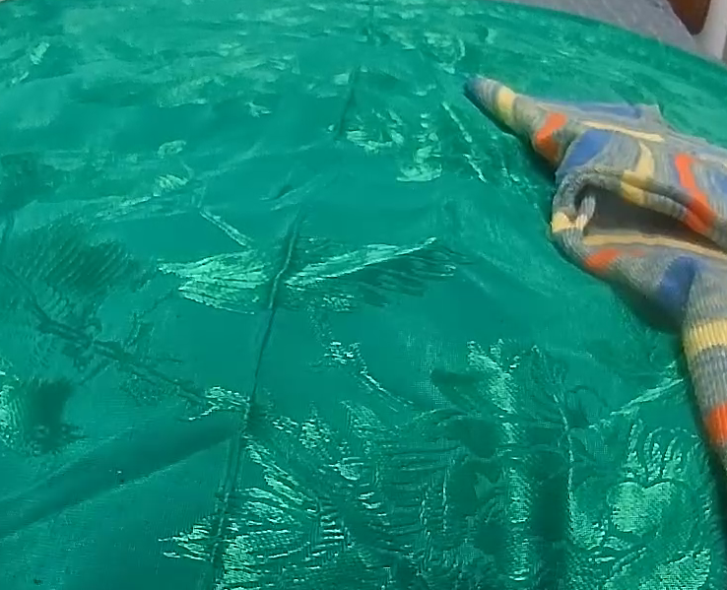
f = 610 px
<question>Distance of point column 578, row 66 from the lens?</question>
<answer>19.9 inches.</answer>
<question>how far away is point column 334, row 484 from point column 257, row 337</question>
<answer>1.6 inches.</answer>
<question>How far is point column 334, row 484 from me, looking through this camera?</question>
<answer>4.0 inches.</answer>
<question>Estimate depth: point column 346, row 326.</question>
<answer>5.4 inches.</answer>
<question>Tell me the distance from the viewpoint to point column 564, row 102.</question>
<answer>14.1 inches.</answer>
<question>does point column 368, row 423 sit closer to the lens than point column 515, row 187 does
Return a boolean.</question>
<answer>True</answer>
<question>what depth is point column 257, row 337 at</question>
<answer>5.2 inches.</answer>
